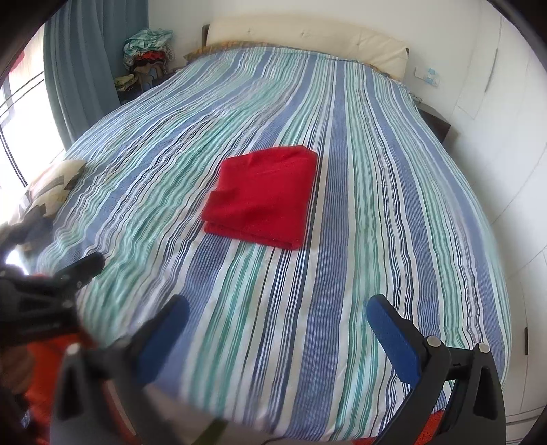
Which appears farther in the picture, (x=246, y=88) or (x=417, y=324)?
(x=246, y=88)

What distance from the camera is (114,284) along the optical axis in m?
0.28

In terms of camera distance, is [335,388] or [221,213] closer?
[335,388]

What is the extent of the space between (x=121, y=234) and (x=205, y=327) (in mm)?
263

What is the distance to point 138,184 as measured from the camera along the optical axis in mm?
429

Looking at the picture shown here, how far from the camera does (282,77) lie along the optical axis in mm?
1049

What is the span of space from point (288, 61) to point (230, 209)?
140.8 centimetres

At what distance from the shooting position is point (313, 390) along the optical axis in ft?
0.75

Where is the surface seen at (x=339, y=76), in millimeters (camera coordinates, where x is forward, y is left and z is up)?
(1050, -410, 1037)

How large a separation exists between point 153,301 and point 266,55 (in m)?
1.64

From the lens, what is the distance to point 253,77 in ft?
3.49

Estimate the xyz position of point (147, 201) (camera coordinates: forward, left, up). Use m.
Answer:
(0.398, 0.282, 0.075)

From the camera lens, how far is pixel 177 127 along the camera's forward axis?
0.61m

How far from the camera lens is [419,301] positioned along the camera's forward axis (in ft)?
1.04

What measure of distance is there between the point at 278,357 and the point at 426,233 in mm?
415

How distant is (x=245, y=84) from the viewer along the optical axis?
3.227 ft

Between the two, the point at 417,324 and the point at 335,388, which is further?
the point at 417,324

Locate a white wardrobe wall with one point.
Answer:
[513,137]
